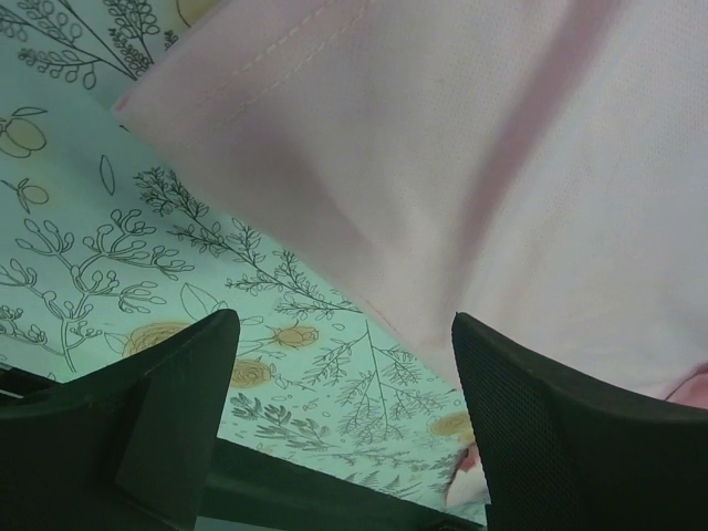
[INFO] camera-to-spot at pixel [428, 220] distance: 16.5 cm
[INFO] the spot at pixel [663, 460] depth: 5.0 cm
[INFO] sensor-to-spot at pixel [267, 120] distance: 12.3 cm
[INFO] the spot at pixel [121, 133] depth from viewpoint: 12.1 cm
